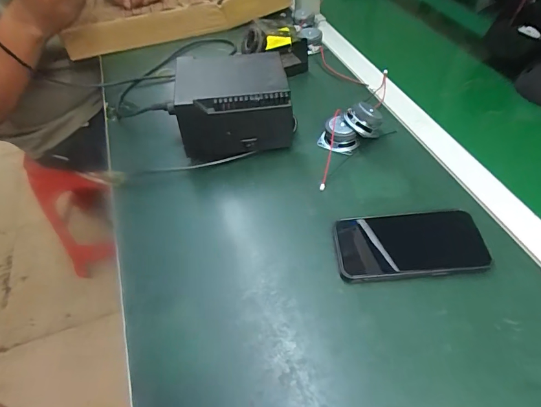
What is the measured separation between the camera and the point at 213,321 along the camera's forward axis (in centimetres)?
35.1

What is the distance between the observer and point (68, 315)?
1.17 metres

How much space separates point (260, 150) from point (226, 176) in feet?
0.19

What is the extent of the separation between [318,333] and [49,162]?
2.863ft

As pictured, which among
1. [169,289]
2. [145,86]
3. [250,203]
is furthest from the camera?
[145,86]

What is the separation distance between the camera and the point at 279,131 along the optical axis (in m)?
0.47

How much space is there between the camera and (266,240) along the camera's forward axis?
410 mm

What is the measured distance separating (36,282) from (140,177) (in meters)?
1.02

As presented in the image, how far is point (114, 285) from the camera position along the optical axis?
1187 millimetres

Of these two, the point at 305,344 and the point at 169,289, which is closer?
the point at 305,344

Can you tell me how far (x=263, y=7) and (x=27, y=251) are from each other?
1.18 metres

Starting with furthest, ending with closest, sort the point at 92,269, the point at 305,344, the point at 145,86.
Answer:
the point at 92,269 → the point at 145,86 → the point at 305,344

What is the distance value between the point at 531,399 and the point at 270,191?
1.045 feet

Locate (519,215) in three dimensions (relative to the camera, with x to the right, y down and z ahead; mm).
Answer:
(270, 13, 399)

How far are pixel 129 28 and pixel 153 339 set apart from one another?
0.60 m

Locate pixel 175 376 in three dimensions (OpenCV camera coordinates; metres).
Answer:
(-0.082, 0.150, 0.319)

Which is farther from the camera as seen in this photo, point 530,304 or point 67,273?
point 67,273

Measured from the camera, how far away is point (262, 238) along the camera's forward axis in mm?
412

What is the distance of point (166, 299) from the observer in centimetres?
37.1

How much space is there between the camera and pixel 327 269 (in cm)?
37.4

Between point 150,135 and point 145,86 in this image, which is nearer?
point 150,135

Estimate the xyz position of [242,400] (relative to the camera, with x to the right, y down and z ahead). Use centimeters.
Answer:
(-2.3, 16.3, 30.5)

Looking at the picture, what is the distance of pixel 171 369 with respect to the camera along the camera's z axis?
1.058 ft
